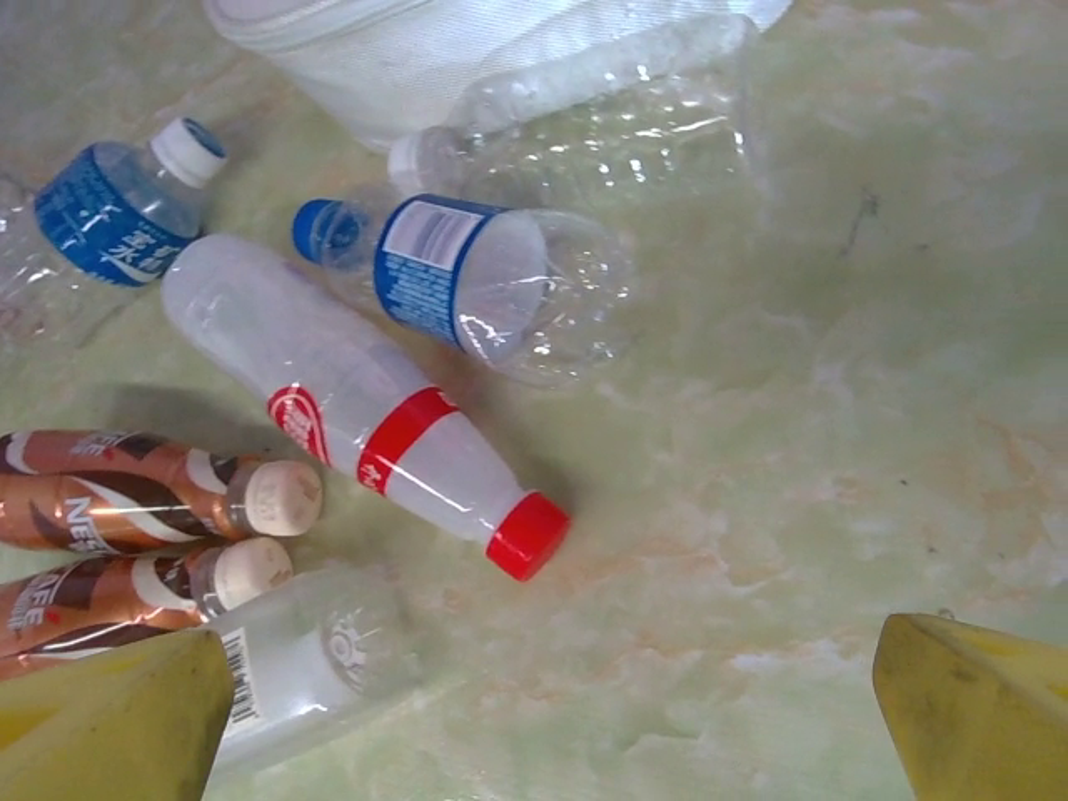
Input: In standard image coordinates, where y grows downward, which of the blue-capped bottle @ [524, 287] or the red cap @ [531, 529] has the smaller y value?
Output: the blue-capped bottle
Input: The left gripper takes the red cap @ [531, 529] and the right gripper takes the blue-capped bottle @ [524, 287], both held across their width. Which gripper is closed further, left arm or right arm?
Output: left arm
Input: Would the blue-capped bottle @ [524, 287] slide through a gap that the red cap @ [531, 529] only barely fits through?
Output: no
